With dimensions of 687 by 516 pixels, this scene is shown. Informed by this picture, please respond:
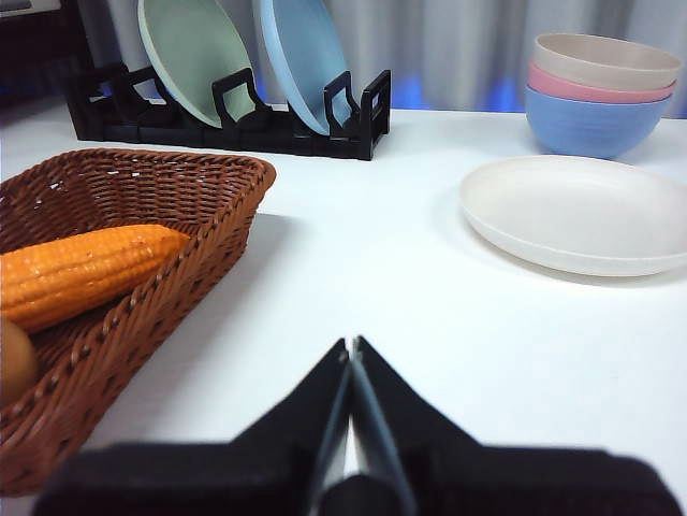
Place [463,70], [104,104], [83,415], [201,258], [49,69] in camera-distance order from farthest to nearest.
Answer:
[49,69] > [463,70] > [104,104] > [201,258] > [83,415]

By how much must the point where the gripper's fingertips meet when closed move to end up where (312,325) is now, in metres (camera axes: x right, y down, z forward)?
(-0.027, 0.015, 0.194)

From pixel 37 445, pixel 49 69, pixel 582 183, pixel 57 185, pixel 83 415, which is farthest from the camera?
pixel 49 69

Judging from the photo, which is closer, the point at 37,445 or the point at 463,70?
the point at 37,445

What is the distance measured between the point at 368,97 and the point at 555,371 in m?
0.381

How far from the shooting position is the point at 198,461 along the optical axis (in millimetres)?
55

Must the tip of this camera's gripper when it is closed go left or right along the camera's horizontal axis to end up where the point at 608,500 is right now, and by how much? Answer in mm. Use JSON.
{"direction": "right", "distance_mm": 27}

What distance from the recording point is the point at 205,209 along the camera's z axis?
40.5cm

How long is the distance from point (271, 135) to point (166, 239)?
310 millimetres

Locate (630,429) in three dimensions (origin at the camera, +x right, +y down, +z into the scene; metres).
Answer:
(0.138, 0.086, 0.241)

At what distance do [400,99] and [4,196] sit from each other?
0.571 m

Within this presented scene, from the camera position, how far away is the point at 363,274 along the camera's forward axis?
1.201 ft

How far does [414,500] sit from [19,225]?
1.281ft

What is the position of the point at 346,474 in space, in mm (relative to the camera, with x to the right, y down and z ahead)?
(-3, 97, 215)

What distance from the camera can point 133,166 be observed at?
41.2 cm

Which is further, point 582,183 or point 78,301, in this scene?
point 582,183

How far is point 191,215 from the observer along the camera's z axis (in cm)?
40.8

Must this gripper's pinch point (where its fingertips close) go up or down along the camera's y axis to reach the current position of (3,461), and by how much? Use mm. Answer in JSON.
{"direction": "down", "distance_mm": 44}

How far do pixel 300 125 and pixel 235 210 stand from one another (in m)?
0.295

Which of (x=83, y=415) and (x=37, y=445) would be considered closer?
(x=37, y=445)

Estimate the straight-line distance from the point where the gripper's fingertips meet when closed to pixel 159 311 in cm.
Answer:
16.0

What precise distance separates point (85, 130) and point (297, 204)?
367 millimetres

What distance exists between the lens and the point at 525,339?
29.9 cm

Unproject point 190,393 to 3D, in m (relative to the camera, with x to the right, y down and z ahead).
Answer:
(-0.089, 0.076, 0.268)

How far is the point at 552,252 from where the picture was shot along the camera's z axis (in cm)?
34.2

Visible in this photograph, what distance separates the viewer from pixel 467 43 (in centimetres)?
69.2

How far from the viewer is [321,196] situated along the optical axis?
0.492m
